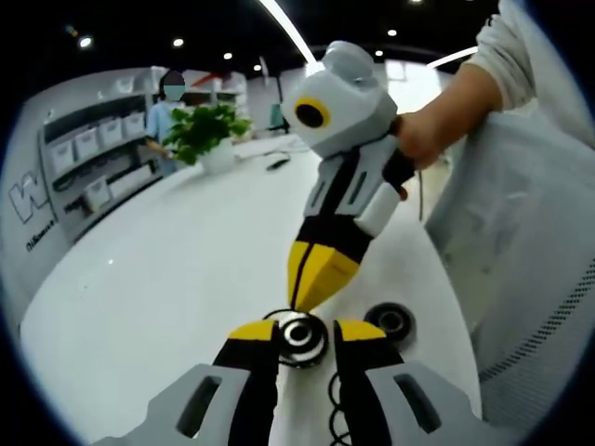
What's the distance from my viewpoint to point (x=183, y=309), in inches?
~6.8 in.
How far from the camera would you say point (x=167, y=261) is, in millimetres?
~250 mm.
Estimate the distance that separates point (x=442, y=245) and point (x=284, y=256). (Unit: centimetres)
~21.3 cm.
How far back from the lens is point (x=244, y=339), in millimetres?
~78 mm.
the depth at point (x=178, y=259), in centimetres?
~25.2 cm.
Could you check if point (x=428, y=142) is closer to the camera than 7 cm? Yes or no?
No.
